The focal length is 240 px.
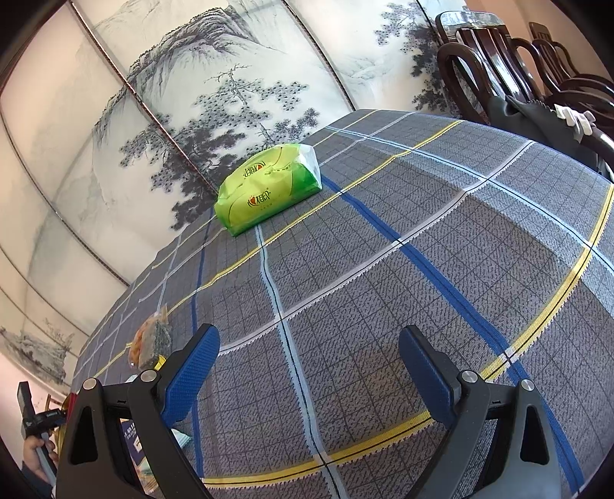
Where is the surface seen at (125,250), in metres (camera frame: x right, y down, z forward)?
(-0.610, -0.032, 0.616)

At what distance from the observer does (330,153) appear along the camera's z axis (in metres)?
0.342

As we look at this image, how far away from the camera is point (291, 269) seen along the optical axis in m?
0.204

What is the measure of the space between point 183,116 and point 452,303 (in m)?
0.673

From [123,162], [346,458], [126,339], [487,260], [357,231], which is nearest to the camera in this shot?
[346,458]

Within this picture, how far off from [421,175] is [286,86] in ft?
1.814

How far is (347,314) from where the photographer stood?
14.6 centimetres

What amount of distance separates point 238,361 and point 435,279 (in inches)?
5.99

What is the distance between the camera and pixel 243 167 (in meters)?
0.294

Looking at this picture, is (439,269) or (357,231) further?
(357,231)

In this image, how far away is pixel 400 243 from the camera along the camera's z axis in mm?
161

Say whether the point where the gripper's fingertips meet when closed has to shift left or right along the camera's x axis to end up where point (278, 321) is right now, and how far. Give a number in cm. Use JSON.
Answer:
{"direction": "left", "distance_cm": 2.4}

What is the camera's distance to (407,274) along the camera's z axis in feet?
0.465

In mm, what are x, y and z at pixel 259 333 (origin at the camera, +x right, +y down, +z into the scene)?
(-38, 57, 176)

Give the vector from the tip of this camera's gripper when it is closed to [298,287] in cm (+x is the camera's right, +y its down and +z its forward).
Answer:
(-0.9, -1.5, 5.7)

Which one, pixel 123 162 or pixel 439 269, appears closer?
pixel 439 269

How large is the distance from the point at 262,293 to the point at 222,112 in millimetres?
553

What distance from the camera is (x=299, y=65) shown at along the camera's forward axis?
505mm

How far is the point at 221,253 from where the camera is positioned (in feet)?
0.977

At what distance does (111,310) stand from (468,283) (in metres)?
0.814

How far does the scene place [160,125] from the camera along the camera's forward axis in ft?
1.503

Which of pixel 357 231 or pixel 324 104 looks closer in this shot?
pixel 357 231

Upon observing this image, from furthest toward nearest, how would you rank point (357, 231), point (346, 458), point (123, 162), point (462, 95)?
1. point (462, 95)
2. point (123, 162)
3. point (357, 231)
4. point (346, 458)

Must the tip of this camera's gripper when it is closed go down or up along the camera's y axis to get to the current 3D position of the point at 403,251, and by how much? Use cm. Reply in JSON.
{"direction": "up", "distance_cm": 4.2}

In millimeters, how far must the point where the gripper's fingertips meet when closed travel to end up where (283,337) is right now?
41

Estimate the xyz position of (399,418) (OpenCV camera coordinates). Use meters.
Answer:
(0.044, 0.076, 0.089)

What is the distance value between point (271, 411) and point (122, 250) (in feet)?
2.563
